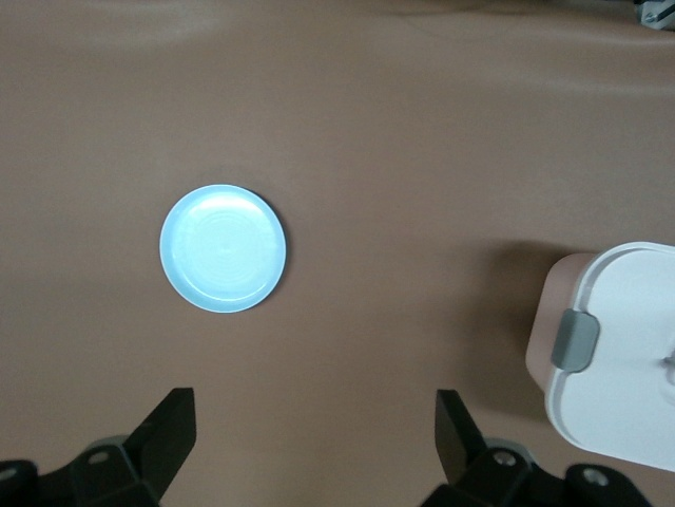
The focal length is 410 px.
How wide should I open the fingers to get around the light blue plate near 222,242?
A. 184 mm
B. 90 mm

A

How far away from the viewer does the light blue plate near 222,242 sit?
A. 598 mm
B. 1101 mm
C. 2027 mm
D. 3733 mm

A

